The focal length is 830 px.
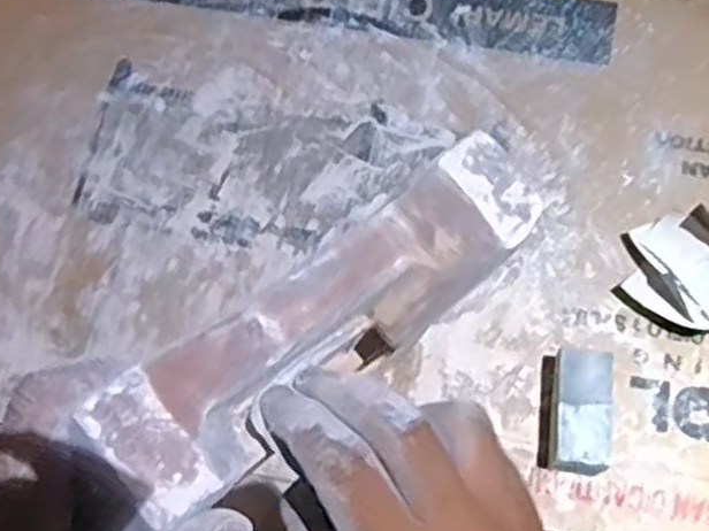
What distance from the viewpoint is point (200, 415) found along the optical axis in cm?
24.5

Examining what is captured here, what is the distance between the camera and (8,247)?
0.714m

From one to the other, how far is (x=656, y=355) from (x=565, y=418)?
104 mm

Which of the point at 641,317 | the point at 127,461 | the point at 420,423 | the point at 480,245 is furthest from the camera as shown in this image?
the point at 641,317

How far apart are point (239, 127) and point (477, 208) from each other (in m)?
0.479

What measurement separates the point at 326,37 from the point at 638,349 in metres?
0.382

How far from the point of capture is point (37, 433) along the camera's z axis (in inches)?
9.38

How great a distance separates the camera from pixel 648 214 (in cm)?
69.7

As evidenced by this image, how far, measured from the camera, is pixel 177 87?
750mm

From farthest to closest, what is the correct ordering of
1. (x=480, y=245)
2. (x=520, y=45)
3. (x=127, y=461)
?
(x=520, y=45) → (x=480, y=245) → (x=127, y=461)

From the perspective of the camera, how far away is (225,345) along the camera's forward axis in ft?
0.877

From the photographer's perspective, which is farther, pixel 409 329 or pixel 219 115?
pixel 219 115

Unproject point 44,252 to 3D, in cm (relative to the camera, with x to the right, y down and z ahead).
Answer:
(-26.6, -1.1, 71.2)

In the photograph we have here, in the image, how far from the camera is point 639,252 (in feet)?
2.239

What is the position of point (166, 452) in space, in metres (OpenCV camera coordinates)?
(-0.054, 0.053, 0.236)

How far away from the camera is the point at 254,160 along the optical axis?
0.731m

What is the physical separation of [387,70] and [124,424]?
55.8cm

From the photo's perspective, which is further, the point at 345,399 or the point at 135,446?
the point at 345,399

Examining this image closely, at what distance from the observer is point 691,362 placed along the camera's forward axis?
2.154ft

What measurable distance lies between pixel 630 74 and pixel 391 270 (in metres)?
0.511

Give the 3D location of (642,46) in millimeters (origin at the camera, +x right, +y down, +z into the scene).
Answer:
(251, -191, 733)

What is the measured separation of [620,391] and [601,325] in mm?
55
